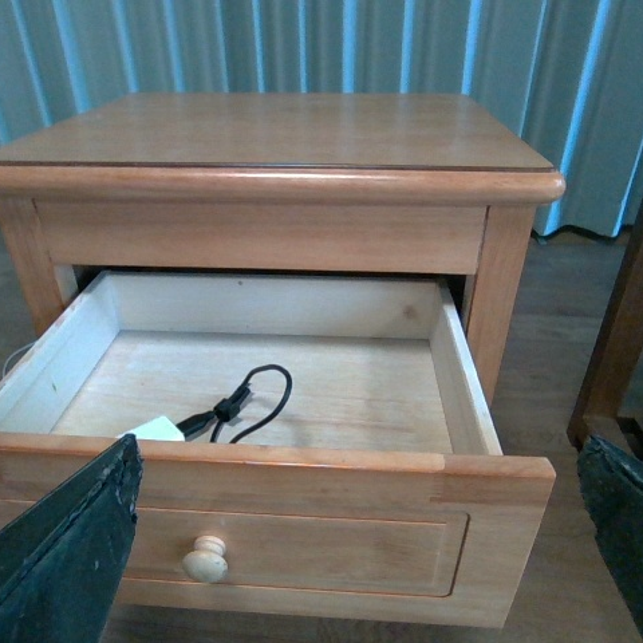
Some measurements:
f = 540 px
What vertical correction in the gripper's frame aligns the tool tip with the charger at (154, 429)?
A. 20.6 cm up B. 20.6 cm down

B.

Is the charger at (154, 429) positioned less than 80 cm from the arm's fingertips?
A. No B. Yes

B.

